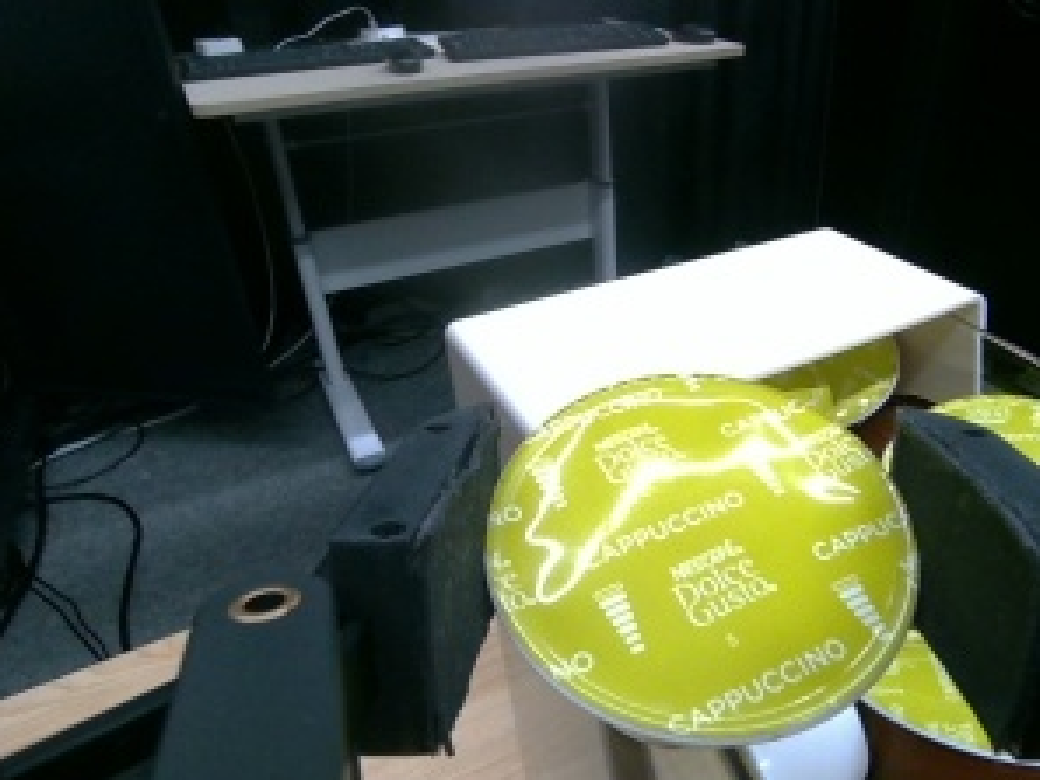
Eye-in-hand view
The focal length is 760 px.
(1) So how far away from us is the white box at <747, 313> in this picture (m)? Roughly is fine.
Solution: 0.21 m
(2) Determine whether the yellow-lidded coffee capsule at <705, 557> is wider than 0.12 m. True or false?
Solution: False
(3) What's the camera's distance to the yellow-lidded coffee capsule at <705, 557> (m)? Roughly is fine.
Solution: 0.09 m
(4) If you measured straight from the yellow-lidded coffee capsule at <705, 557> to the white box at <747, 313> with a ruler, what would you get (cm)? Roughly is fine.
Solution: 13 cm
